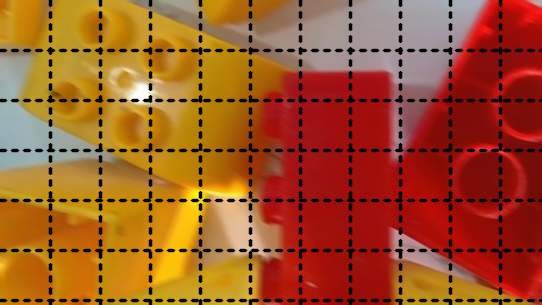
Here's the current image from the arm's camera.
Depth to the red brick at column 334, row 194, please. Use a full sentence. In this image, the depth of the red brick at column 334, row 194 is roughly 78 millimeters.
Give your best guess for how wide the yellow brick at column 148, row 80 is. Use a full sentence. To fit around the yellow brick at column 148, row 80, the fingers should spread 30 millimeters.
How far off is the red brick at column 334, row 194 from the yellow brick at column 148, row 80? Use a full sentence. The distance from the yellow brick at column 148, row 80 to the red brick at column 334, row 194 is 47 millimeters.
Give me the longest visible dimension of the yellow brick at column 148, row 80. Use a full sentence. The real-world length of the yellow brick at column 148, row 80 comes to approximately 56 millimeters.
